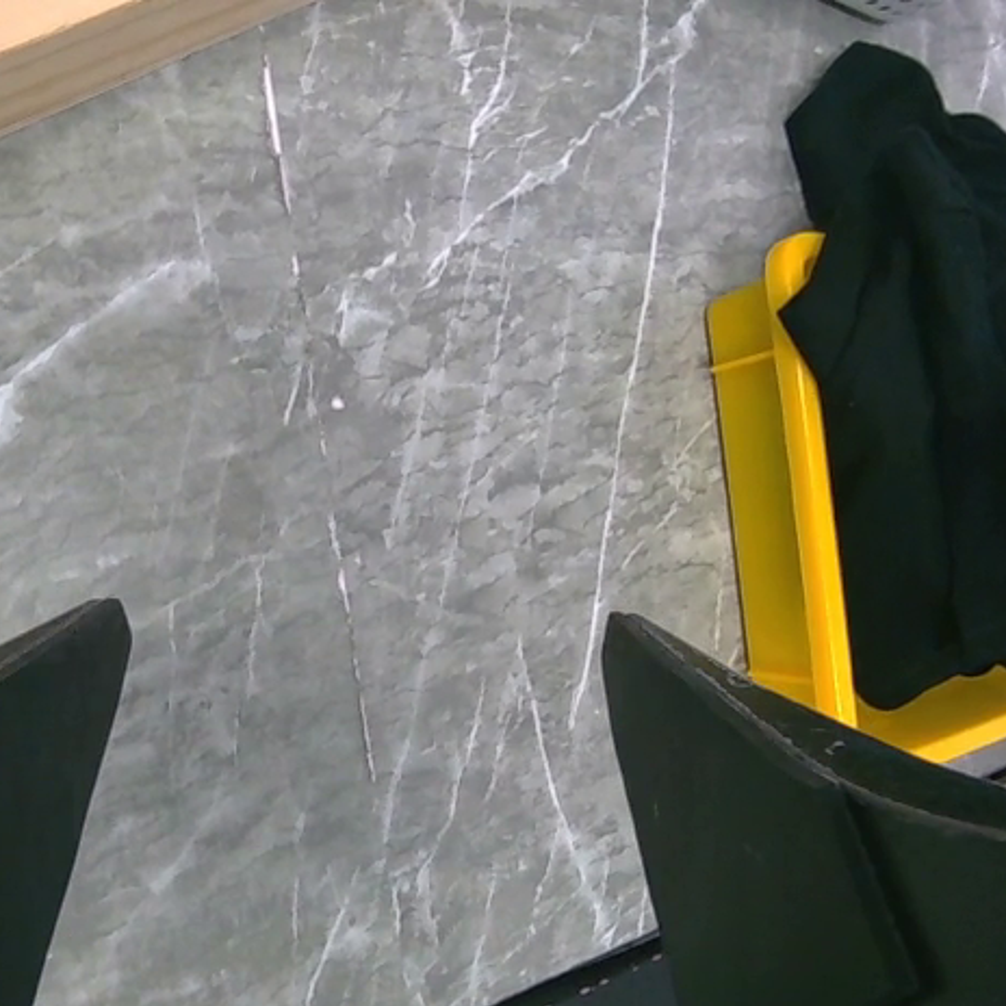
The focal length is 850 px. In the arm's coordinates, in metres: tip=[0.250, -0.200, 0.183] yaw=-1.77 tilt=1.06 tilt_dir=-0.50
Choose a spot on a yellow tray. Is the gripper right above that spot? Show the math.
Yellow tray: at (764, 384)
Spot straight below the gripper: (157, 618)
Offset right in the image ~ 0.261 m
Offset up in the image ~ 0.109 m
Image right, in the arm's axes = (cos(yaw), sin(yaw)) = (cos(-1.77), sin(-1.77)) = (-0.198, -0.980)
Image up, in the arm's axes = (-sin(yaw), cos(yaw)) = (0.980, -0.198)
Move = offset right * image right + offset up * image up = 0.261 * (-0.198, -0.980) + 0.109 * (0.980, -0.198) = (0.055, -0.277) m
New position = tip + move = (0.250, -0.200) + (0.055, -0.277) = (0.305, -0.477) m
Distance to move = sqrt(0.055**2 + (-0.277)**2) = 0.282 m
Lined up (within 0.02 m)? 0.282 >= 0.02, so no
